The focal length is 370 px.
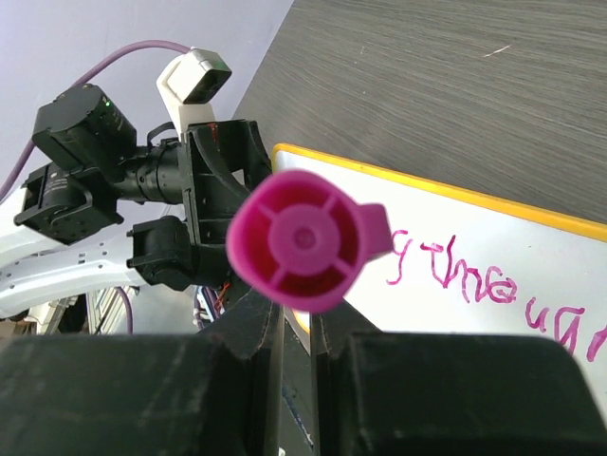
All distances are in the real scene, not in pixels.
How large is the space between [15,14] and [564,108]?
69.6cm

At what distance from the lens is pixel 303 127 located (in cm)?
54.0

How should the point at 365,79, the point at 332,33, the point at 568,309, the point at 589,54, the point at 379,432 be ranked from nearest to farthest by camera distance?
the point at 379,432 → the point at 568,309 → the point at 589,54 → the point at 365,79 → the point at 332,33

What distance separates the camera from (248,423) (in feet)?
0.212

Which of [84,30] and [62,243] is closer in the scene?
[62,243]

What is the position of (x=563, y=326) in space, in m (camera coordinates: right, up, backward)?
(0.125, -0.047, -0.177)

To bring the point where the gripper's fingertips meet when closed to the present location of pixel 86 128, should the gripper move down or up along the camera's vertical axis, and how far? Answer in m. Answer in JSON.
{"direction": "up", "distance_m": 0.099}

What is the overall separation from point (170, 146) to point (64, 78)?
1.280 ft

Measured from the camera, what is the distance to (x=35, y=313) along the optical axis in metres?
1.205

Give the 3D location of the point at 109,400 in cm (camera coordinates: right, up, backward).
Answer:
(-1.6, -1.4, -3.1)

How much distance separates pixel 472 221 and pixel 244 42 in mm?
637

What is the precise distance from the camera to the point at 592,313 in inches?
6.53

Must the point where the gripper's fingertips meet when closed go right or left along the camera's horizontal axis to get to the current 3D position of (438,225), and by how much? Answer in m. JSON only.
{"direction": "right", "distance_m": 0.076}

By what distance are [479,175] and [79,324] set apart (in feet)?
4.518

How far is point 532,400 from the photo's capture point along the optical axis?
0.102ft

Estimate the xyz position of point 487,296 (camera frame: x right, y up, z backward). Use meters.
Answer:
(0.099, -0.037, -0.200)

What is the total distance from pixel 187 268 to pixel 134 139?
0.206 m

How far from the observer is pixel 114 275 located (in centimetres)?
47.6

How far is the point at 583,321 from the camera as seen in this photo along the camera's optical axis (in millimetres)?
170

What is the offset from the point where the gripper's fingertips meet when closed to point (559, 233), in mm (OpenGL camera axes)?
(114, 16, -11)

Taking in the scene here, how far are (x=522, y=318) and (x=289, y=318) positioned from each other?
315 mm

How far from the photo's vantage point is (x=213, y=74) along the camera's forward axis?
0.315 meters

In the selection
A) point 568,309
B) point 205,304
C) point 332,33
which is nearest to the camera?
point 568,309

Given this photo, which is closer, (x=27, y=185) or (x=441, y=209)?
(x=441, y=209)

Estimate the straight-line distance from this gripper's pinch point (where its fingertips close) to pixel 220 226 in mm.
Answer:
184

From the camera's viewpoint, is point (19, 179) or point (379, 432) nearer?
point (379, 432)

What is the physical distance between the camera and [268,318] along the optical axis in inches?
3.51
